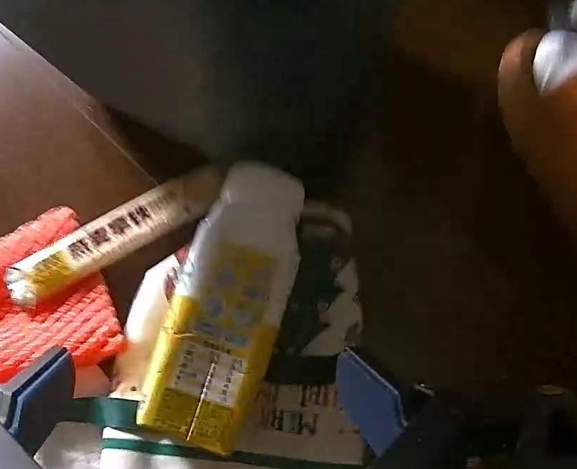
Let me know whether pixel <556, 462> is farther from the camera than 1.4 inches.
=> Yep
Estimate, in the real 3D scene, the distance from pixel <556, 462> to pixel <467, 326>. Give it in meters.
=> 0.252
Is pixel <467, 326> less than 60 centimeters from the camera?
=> Yep
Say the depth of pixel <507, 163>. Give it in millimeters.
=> 349
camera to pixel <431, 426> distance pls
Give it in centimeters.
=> 8.5
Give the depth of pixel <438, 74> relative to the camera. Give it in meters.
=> 0.370
